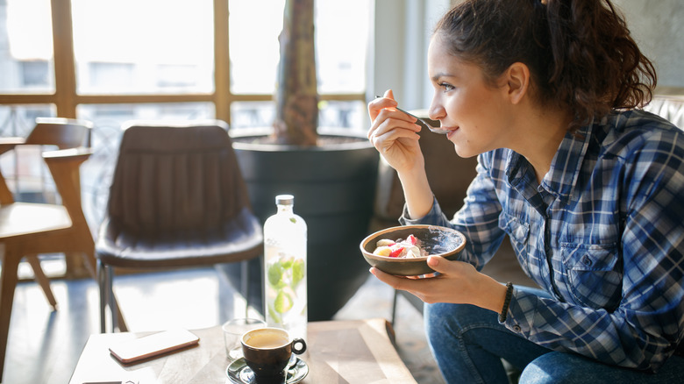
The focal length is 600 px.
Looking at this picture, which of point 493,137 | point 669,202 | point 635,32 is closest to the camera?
point 669,202

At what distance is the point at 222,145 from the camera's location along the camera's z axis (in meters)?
2.32

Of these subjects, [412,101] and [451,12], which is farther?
[412,101]

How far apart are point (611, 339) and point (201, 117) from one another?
2.54 m

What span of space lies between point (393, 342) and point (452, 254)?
1.18 feet

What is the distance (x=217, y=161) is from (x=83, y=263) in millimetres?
1076

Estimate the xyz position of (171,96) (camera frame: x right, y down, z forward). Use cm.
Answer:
(-85, -48, 297)

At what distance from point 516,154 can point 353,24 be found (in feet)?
7.37

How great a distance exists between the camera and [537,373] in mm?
1062

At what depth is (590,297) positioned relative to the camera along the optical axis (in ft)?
3.67

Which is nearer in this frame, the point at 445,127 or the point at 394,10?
the point at 445,127

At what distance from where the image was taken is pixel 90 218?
10.2ft

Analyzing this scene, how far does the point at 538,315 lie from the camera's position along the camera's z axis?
104 centimetres

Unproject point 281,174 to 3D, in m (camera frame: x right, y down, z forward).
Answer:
(-0.23, -0.06, 2.22)

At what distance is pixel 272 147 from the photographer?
2.29m

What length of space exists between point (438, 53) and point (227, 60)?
2.08m

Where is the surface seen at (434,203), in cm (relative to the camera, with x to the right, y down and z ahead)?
(21, 3, 137)

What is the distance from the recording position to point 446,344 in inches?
54.3

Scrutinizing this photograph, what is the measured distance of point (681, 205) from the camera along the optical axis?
96 centimetres

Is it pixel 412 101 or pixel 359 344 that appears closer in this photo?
pixel 359 344

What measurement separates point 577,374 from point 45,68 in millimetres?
2675

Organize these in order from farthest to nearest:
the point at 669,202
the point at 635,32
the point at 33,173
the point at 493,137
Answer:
the point at 33,173 → the point at 635,32 → the point at 493,137 → the point at 669,202

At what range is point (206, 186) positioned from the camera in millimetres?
2326
